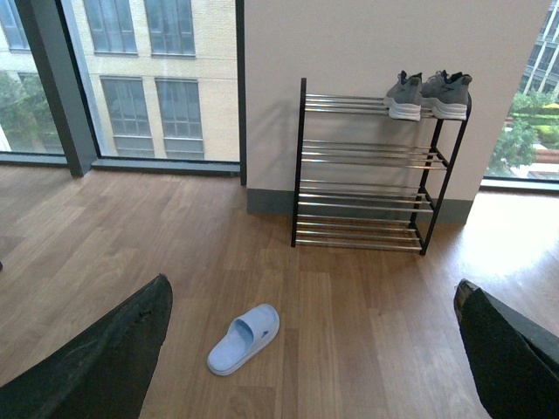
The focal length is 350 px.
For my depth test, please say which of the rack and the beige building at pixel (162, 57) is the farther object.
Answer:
beige building
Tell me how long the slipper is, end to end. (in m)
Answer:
0.2
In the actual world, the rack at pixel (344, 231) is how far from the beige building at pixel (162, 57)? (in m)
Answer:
1.2
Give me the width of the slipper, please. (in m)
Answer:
0.1
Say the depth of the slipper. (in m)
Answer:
0.8
